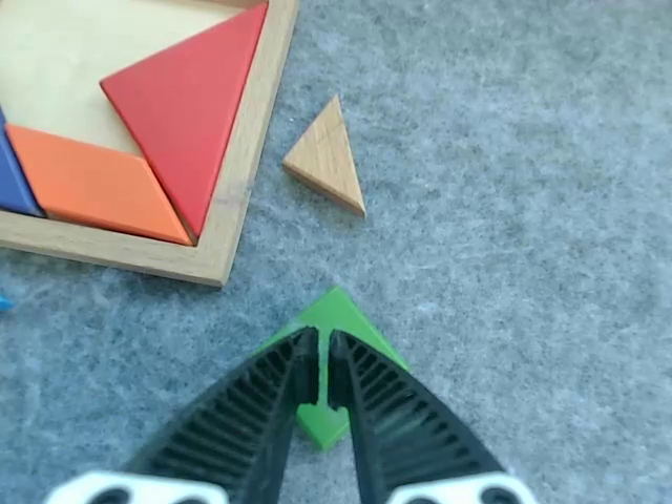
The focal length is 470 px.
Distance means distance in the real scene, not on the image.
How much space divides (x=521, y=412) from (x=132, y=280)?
0.130 metres

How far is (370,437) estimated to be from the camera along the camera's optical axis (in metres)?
0.087

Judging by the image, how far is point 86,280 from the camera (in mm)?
152

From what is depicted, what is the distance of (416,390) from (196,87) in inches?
5.01

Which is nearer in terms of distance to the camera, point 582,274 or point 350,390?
point 350,390

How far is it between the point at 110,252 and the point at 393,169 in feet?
0.321

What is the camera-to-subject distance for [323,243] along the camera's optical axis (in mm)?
162

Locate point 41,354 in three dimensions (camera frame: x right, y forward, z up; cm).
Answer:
(-9.3, 14.5, -3.1)

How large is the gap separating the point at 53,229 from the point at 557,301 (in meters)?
0.164

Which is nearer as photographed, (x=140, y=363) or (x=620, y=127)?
(x=140, y=363)

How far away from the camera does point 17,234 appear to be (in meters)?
0.146

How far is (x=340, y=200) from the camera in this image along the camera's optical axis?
16.2cm

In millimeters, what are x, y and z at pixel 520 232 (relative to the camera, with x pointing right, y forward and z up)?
(61, 167, 7)

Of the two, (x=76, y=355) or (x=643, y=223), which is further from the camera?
(x=643, y=223)

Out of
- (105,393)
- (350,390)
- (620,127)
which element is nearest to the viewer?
(350,390)

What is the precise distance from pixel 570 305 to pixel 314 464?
0.322 ft

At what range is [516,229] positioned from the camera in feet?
0.550

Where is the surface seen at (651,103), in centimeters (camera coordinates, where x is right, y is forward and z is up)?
(12.1, 18.9, 5.9)

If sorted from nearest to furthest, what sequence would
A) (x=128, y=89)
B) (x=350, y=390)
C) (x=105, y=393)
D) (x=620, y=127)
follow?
(x=350, y=390) < (x=105, y=393) < (x=128, y=89) < (x=620, y=127)

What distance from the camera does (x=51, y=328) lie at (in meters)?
0.147

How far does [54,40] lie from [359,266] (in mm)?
142

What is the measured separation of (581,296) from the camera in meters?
0.162

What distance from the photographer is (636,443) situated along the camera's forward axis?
14.8 cm
